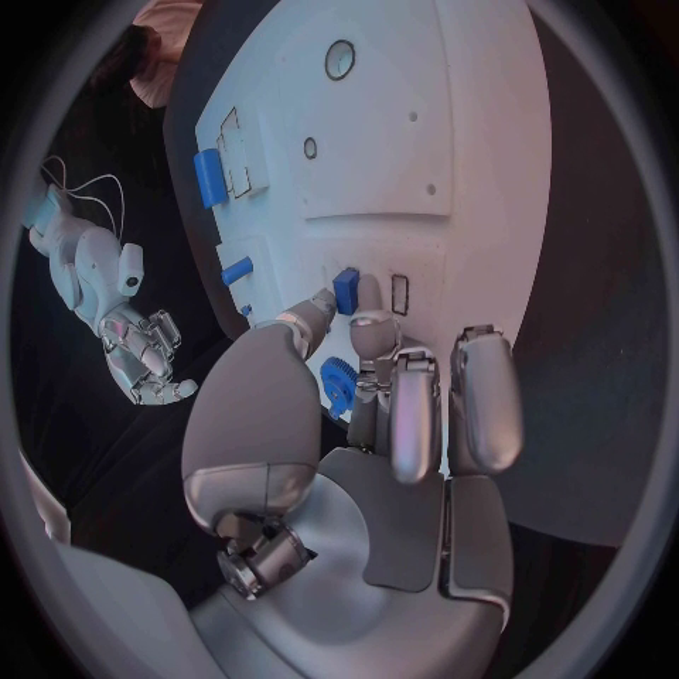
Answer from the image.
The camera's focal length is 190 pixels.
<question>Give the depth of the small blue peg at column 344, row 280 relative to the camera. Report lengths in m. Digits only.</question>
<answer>0.133</answer>
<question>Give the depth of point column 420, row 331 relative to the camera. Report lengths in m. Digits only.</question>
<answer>0.135</answer>
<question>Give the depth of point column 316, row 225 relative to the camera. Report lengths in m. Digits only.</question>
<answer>0.144</answer>
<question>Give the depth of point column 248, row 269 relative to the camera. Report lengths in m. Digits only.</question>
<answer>0.214</answer>
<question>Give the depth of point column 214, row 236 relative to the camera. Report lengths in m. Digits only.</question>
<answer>0.292</answer>
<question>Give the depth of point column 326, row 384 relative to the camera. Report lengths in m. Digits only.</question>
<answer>0.232</answer>
